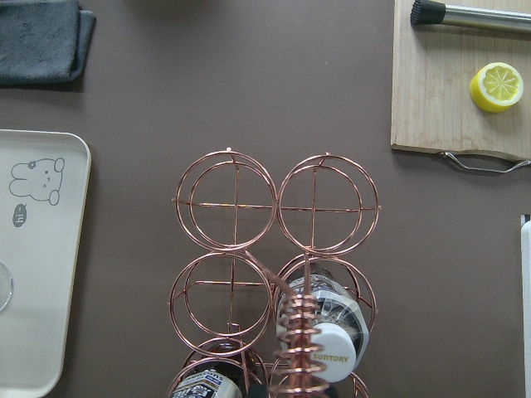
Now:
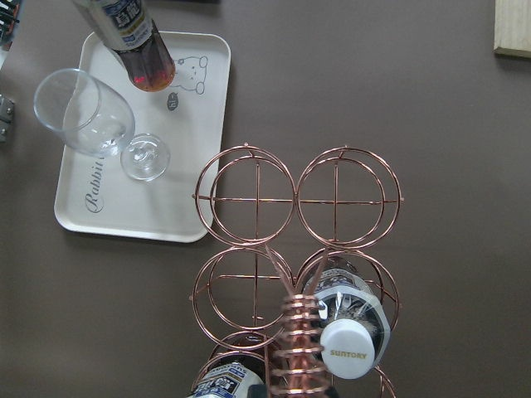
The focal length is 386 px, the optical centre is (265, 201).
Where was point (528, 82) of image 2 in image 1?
[430, 181]
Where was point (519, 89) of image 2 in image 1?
[420, 189]
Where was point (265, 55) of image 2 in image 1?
[133, 155]
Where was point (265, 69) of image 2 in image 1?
[133, 172]
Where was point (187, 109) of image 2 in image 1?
[38, 224]
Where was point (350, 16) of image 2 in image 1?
[232, 109]
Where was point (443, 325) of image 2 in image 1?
out of view
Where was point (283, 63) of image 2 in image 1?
[155, 165]
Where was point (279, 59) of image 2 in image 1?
[150, 160]
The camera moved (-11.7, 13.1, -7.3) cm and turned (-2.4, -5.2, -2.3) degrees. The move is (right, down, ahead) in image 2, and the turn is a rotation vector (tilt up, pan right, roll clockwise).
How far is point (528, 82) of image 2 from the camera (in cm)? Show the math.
Match in image 1: (430, 181)
Lens distortion: small
Without the rotation = (430, 181) rotated by (2.4, 5.2, 2.3) degrees = (475, 171)
Disparity in y = 171 - 82 = 89 px
Pixels from centre = 171 - 201 = -30 px
Depth = (focal length * move down - pixels from centre * move ahead) / disparity = (386 * 13.1 - (-30) * (-7.3)) / 89 = (5056.6 - 219) / 89 = 4837.6 / 89 = 54.4 cm
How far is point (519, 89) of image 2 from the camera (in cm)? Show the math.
Match in image 1: (420, 189)
Lens distortion: small
Without the rotation = (420, 189) rotated by (2.4, 5.2, 2.3) degrees = (463, 179)
Disparity in y = 179 - 89 = 90 px
Pixels from centre = 179 - 201 = -22 px
Depth = (focal length * move down - pixels from centre * move ahead) / disparity = (386 * 13.1 - (-22) * (-7.3)) / 90 = (5056.6 - 160.6) / 90 = 4896 / 90 = 54.4 cm
